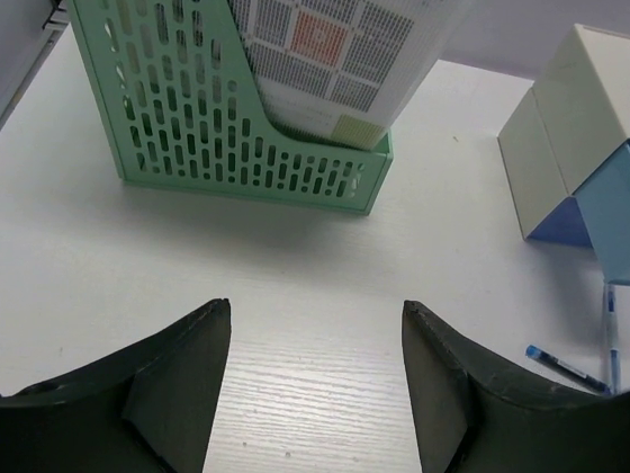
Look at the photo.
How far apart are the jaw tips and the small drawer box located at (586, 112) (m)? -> The small drawer box located at (586, 112) is 0.407 metres away.
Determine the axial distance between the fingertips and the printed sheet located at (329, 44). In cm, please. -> That'd be 22.4 centimetres.
